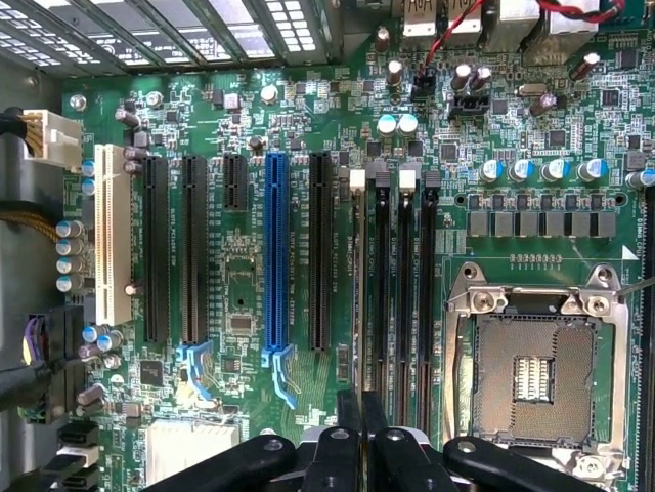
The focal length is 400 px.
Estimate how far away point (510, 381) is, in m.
0.180
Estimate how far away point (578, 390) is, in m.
0.176
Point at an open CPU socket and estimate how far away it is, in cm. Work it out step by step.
Pixel: (532, 369)
Edges: (447, 373), (625, 377)
Size in the image = √((625 − 447)² + (377 − 373)²) = 178 px
Physical size ≈ 7.6 cm
Distance from the camera = focal length × physical size ÷ size in the image = 400 × 7.6 ÷ 178 = 17.1 cm
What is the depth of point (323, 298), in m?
0.187
